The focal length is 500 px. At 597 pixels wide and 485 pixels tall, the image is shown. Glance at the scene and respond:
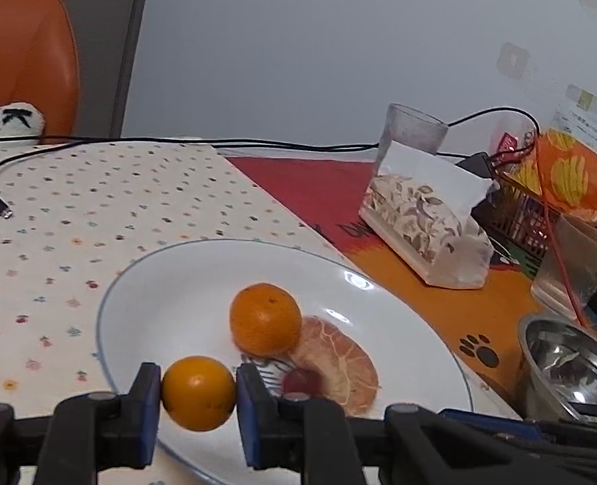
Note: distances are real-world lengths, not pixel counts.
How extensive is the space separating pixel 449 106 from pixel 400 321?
67.2cm

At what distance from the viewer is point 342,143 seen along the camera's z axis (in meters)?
1.069

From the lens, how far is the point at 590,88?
2.209ft

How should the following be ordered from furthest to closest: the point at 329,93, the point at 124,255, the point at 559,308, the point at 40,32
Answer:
1. the point at 329,93
2. the point at 40,32
3. the point at 559,308
4. the point at 124,255

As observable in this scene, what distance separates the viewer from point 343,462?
0.078 meters

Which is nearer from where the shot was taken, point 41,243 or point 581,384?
point 41,243

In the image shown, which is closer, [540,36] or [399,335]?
[399,335]

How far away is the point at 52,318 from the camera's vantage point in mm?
259

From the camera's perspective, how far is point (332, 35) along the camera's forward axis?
104.5 cm

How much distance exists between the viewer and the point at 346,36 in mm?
1018

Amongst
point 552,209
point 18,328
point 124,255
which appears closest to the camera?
point 18,328

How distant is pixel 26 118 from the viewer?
65.0 centimetres

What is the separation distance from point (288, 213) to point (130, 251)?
18.9 centimetres

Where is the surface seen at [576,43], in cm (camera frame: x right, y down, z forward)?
(47.3, -32.1, 67.6)

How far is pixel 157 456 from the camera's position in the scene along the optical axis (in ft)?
0.673

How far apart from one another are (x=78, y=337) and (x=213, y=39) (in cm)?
127.1

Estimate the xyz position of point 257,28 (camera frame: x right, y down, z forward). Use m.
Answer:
(-0.089, -0.558, 1.209)

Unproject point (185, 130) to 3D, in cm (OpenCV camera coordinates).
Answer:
(-34.6, -35.1, 148.8)

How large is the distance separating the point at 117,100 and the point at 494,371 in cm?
173.4

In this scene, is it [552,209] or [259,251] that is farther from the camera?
[552,209]

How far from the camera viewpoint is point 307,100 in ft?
3.696

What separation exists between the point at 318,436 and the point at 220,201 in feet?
1.327

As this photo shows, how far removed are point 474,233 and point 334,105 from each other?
67.8cm
